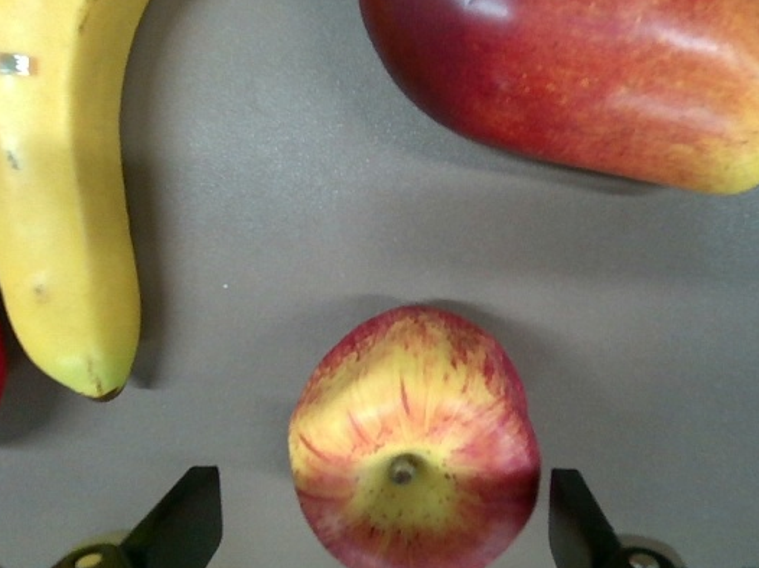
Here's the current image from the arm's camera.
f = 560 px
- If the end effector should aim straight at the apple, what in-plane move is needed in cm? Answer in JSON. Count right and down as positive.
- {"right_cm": 4.8, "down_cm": -11.6}
